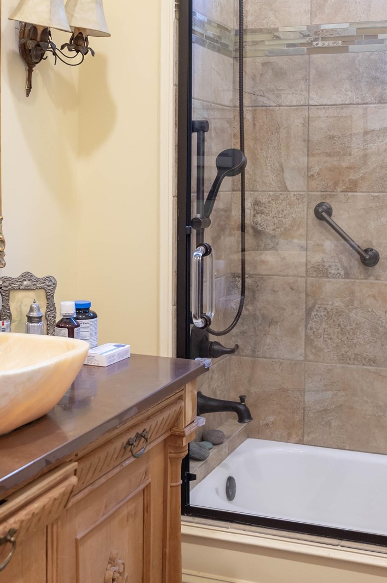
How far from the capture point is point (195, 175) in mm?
2494

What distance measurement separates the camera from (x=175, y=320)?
8.19 ft

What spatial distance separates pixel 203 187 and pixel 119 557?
123cm

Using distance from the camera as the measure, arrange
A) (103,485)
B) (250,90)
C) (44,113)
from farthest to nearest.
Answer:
1. (250,90)
2. (44,113)
3. (103,485)

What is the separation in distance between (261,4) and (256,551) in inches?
70.0

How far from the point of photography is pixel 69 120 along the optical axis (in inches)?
95.9

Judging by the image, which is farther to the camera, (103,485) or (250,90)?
(250,90)

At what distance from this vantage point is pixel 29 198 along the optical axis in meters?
2.24

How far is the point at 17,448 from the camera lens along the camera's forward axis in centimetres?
129

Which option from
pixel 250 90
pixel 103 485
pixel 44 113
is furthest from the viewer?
pixel 250 90

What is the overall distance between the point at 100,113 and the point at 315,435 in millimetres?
1328

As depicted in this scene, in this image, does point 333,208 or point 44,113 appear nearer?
point 44,113

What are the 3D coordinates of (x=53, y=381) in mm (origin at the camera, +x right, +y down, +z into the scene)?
(-230, 145, 1338)

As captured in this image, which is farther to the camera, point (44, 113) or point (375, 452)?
point (375, 452)

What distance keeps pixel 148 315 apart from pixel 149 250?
0.20 metres

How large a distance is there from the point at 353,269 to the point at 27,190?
1192mm

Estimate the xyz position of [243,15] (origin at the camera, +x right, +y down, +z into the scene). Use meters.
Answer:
(0.17, -0.95, 2.73)

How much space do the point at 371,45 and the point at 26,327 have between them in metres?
1.57

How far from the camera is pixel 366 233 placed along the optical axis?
2.79m

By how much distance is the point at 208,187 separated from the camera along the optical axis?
102 inches

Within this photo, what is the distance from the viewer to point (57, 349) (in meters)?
1.57

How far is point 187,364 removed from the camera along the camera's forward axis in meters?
1.93

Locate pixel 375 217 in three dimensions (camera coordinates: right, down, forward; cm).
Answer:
(62, -26, 278)
